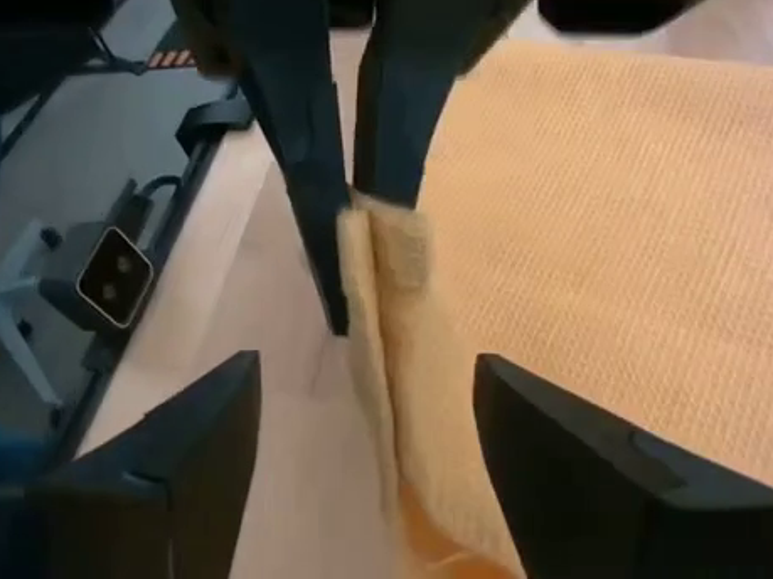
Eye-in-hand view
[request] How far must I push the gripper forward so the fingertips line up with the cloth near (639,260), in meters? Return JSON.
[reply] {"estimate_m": 0.14}
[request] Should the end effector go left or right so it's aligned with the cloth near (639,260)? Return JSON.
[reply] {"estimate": "right"}
